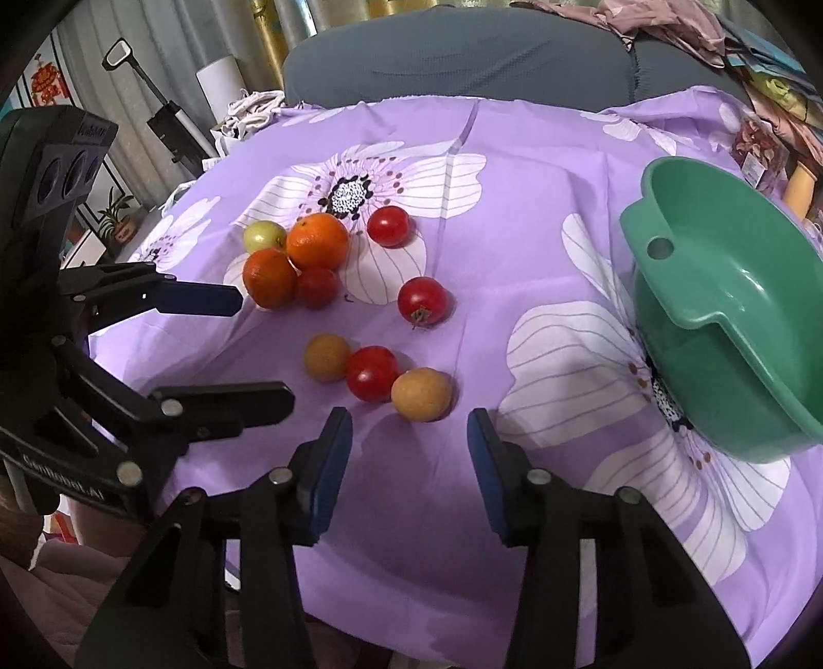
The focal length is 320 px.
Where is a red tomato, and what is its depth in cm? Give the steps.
Position in the image: (371, 372)
Opposite edges: (359, 399), (383, 347)
Span in the image = √((383 - 359)² + (399 - 347)²) = 57 px
True span ≈ 2.8 cm
Distance = focal length × true span / span in the image = 320 × 2.8 / 57 = 15.7 cm
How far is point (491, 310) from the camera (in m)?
0.169
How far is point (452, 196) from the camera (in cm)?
23.0
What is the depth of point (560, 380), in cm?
12.1
